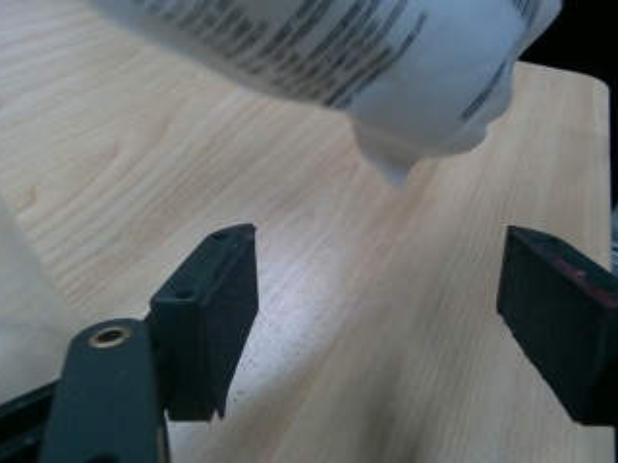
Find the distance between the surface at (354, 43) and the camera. Roughly 9.7 cm from the viewpoint.
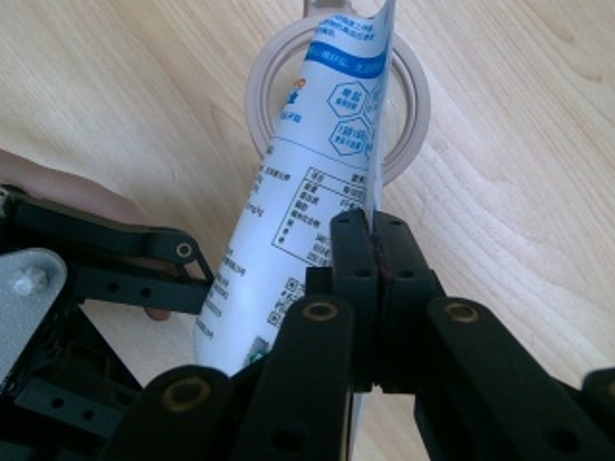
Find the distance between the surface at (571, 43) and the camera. Roughly 27.3 cm from the viewpoint.
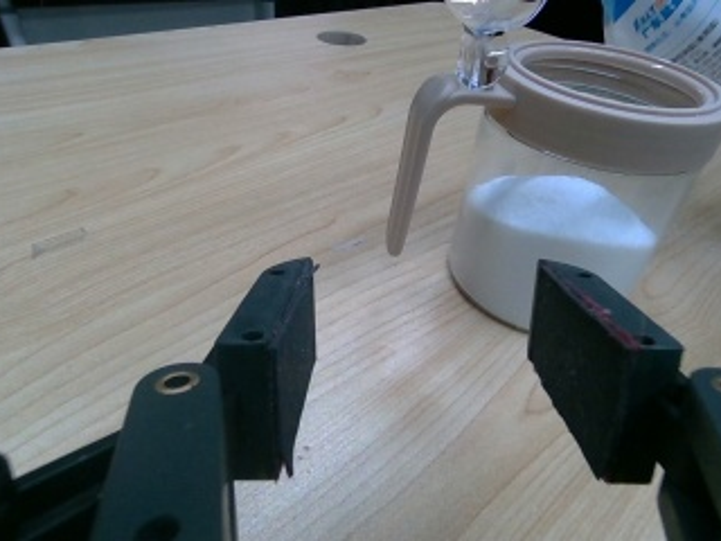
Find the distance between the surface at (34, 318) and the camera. Roughly 18.2 cm from the viewpoint.
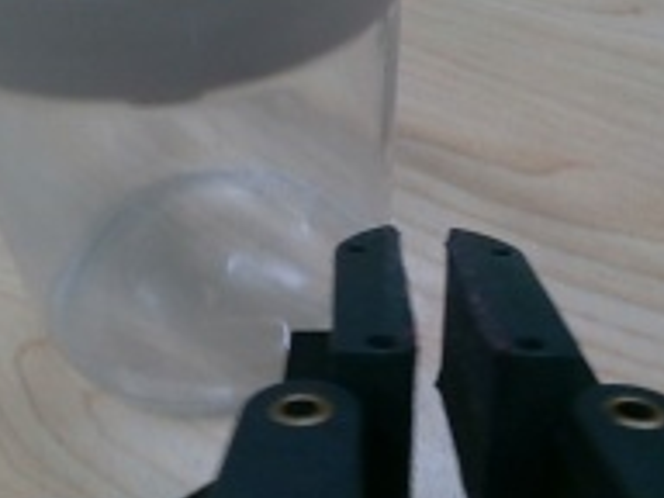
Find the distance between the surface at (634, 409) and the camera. Roughly 7.0 cm from the viewpoint.
